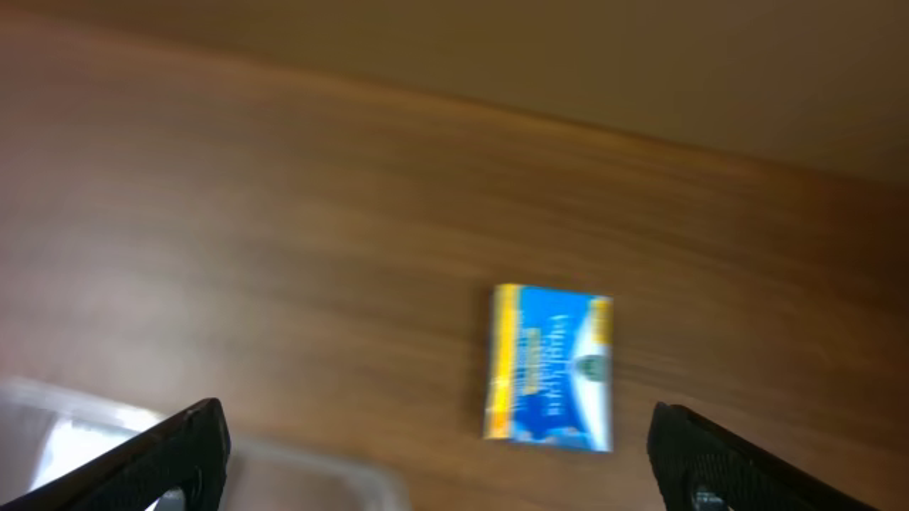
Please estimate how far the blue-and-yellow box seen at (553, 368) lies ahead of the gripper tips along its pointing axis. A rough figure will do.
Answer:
approximately 20 centimeters
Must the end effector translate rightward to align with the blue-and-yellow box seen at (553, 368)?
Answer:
yes
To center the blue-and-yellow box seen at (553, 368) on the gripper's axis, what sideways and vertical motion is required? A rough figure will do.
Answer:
7 centimeters to the right, 14 centimeters down
